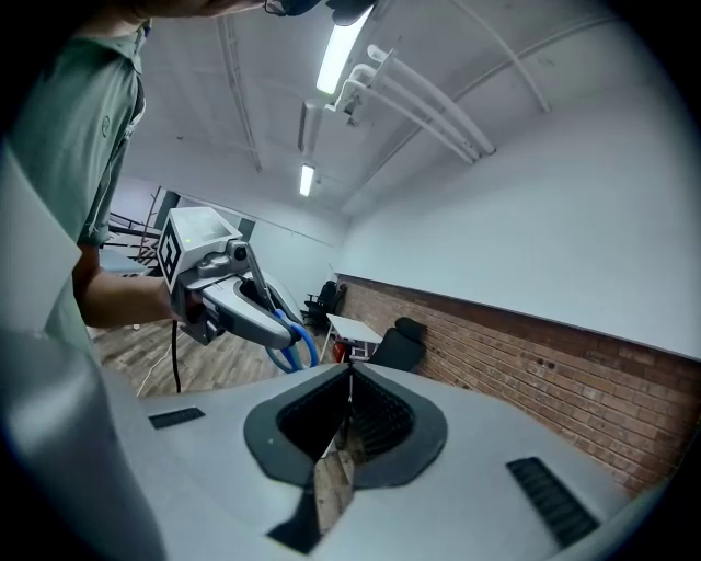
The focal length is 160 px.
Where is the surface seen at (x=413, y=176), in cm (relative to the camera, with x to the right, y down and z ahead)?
(89.4, -147.7, 208.3)

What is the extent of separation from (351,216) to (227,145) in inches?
147.69

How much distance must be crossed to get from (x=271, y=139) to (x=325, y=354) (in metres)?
4.01

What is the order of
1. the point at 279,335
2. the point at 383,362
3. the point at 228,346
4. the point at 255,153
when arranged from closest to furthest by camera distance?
the point at 279,335 < the point at 383,362 < the point at 228,346 < the point at 255,153

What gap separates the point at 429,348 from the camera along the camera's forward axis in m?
1.26

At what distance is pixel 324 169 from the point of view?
2781 mm

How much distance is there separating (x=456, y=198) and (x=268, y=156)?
380.7 cm

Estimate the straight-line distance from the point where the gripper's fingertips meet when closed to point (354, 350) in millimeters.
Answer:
1718

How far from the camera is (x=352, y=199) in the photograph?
3535 millimetres

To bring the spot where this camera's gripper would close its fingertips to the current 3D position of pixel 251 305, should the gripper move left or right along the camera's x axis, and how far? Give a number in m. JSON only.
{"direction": "left", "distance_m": 0.092}

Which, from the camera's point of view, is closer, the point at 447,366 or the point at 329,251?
the point at 447,366

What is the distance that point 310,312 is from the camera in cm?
378.5

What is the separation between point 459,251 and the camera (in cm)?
113.3

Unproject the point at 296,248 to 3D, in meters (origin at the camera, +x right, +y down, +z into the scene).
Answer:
(-1.457, -0.826, 4.214)

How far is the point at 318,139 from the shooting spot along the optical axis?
1.57m

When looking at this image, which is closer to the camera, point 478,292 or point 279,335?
point 279,335

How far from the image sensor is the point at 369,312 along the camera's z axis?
238.4 centimetres

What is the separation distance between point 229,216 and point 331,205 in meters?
2.76

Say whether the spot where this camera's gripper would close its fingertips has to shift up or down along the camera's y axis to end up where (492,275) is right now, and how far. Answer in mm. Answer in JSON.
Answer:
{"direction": "up", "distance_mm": 77}

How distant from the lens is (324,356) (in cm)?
245.1

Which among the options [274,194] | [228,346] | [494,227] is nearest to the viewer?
[494,227]

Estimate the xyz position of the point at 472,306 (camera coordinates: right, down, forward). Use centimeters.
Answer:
(88.0, 19.5, 103.9)

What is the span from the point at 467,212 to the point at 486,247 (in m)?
0.39

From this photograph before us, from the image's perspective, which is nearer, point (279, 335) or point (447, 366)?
point (279, 335)

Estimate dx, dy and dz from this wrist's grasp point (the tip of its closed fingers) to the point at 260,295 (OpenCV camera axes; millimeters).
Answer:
(-87, -37, 51)

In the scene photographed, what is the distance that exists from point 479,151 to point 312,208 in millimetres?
3945

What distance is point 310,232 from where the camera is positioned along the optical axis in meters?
4.28
